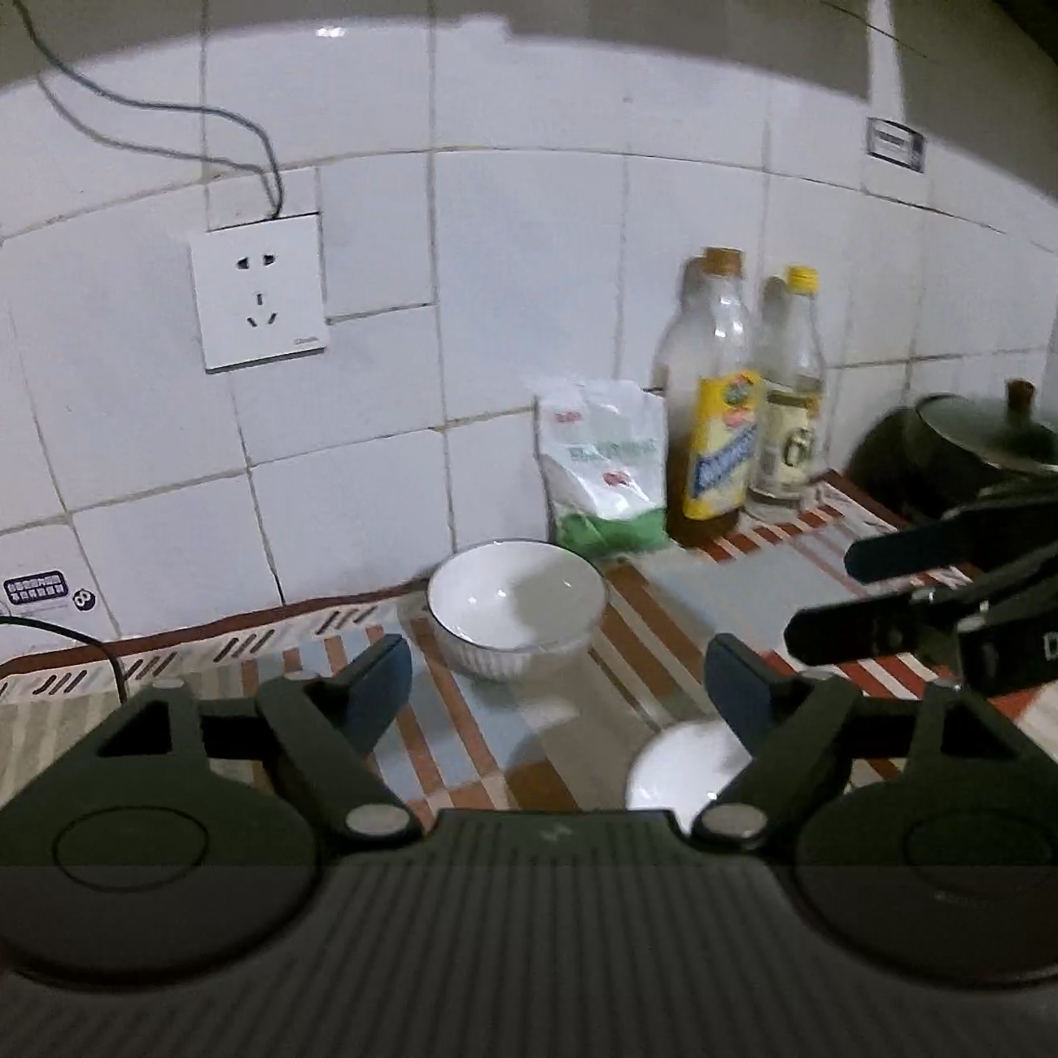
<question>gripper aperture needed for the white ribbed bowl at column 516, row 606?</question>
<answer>11.7 centimetres.</answer>
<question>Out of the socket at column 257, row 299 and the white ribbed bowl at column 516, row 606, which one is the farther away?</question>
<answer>The white ribbed bowl.</answer>
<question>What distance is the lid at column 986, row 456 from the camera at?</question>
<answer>50.3 centimetres.</answer>
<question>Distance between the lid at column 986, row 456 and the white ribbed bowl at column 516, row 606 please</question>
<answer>49.1 centimetres.</answer>
